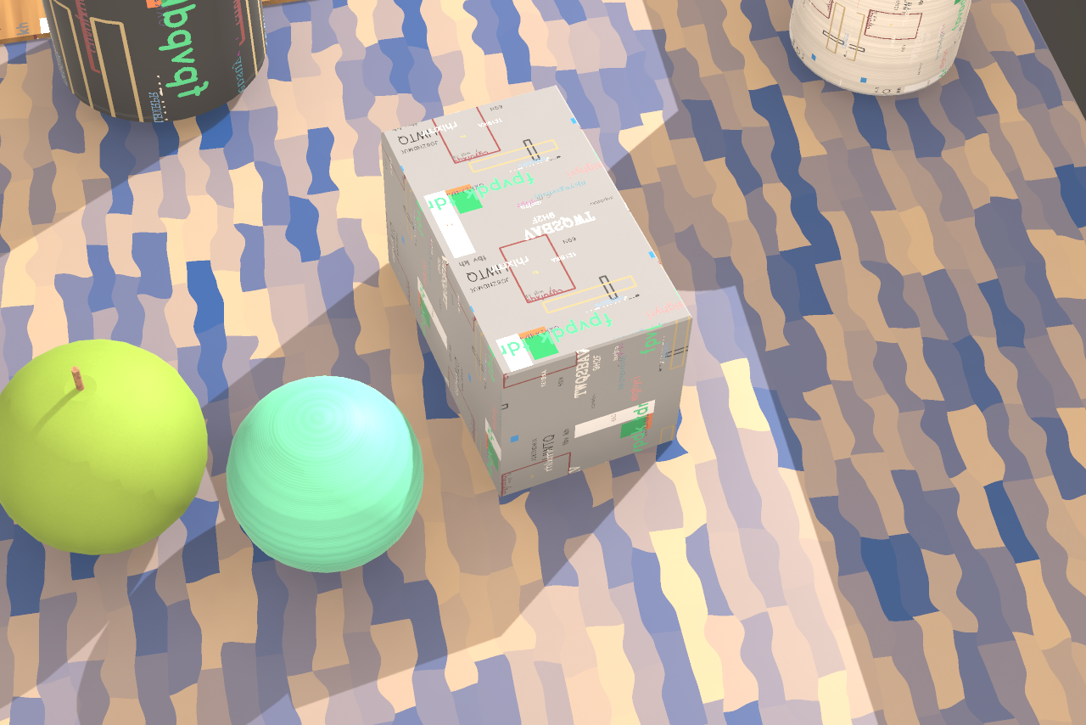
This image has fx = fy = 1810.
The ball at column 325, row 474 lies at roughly 58.3 cm from the camera.
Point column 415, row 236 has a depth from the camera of 65.6 cm.
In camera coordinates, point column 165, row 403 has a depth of 60.0 cm.
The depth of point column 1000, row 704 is 60.8 cm.
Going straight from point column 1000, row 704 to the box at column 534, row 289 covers 21.0 cm.
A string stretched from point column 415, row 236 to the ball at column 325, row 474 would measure 11.2 cm.
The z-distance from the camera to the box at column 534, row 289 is 61.6 cm.
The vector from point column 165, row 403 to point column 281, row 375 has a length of 8.7 cm.
